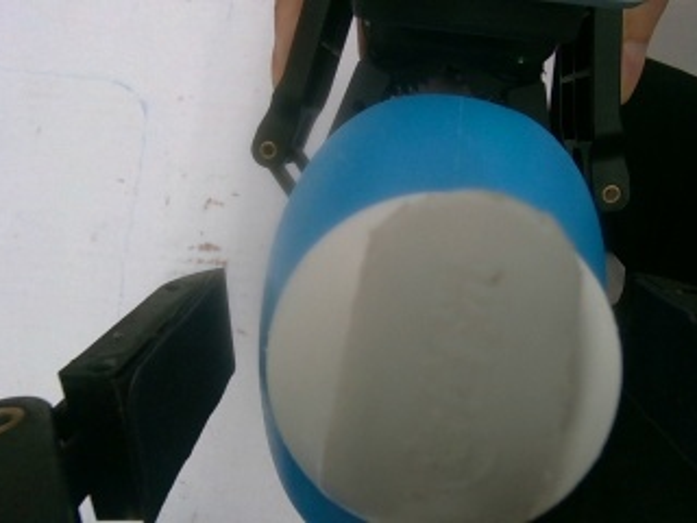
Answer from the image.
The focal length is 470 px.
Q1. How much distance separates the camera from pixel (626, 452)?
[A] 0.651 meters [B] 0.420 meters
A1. B

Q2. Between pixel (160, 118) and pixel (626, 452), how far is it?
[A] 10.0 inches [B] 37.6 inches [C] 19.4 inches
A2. C

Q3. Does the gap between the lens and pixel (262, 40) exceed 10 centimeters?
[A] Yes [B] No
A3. A

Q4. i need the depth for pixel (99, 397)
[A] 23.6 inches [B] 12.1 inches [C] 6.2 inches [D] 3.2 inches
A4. D

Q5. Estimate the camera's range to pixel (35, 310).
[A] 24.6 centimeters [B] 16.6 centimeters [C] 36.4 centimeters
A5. C

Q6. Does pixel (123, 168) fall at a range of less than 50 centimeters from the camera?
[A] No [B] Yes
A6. B

